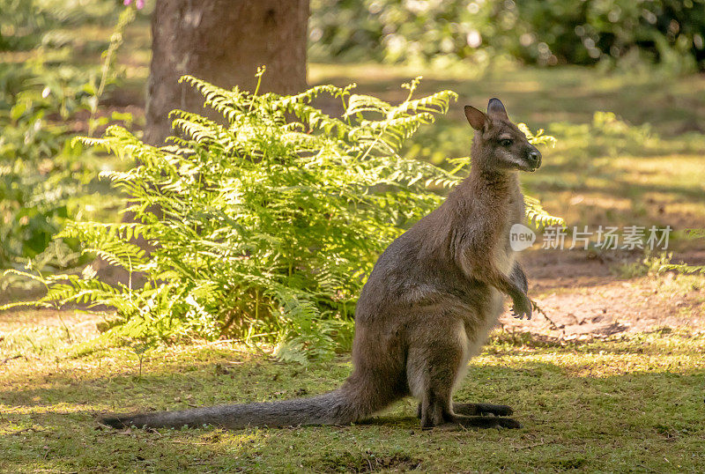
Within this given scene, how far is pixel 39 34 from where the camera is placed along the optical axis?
99.9 feet

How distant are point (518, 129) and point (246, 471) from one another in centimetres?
279

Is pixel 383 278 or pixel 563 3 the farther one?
pixel 563 3

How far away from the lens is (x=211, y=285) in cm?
1050

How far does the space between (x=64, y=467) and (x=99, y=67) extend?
59.7ft

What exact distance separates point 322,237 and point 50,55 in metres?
15.1

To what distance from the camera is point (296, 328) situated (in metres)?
10.2

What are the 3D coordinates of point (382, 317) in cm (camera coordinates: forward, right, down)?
(801, 15, 41)

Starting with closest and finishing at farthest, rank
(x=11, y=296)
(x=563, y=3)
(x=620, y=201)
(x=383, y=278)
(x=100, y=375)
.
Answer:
(x=383, y=278), (x=100, y=375), (x=11, y=296), (x=620, y=201), (x=563, y=3)

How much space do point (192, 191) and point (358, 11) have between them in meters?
20.5

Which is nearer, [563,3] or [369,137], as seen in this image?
[369,137]

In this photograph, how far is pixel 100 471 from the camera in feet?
22.0

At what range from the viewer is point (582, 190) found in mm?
18375

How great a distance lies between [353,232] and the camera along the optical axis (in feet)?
35.7

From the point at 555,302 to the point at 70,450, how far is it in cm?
619

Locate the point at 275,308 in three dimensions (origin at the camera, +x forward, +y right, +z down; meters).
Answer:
(10.99, -0.54, 0.50)

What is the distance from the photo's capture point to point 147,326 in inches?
420

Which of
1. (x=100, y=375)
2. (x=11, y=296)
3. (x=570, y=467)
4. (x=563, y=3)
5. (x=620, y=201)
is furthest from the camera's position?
(x=563, y=3)

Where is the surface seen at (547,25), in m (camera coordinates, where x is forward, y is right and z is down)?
(27.92, 3.46, -3.76)

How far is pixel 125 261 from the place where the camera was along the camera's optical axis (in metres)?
11.2

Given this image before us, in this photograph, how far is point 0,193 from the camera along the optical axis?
14.7 metres

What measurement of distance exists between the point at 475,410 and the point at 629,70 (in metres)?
19.4
